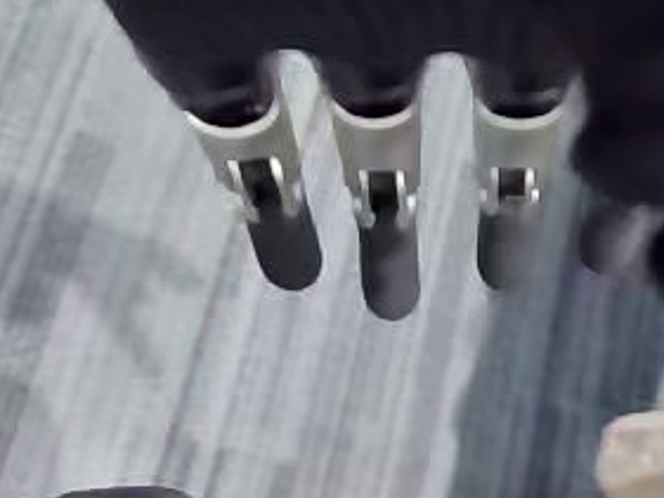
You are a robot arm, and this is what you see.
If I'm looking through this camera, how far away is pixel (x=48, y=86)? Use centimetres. 65.8 centimetres
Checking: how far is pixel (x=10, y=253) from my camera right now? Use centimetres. 60.8 centimetres
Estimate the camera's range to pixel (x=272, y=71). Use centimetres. 11.8 centimetres
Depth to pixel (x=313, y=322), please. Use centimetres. 65.7 centimetres
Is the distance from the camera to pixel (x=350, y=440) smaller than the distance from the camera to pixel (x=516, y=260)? No
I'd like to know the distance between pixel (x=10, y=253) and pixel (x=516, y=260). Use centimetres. 51.7 centimetres
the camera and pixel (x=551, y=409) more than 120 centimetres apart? No
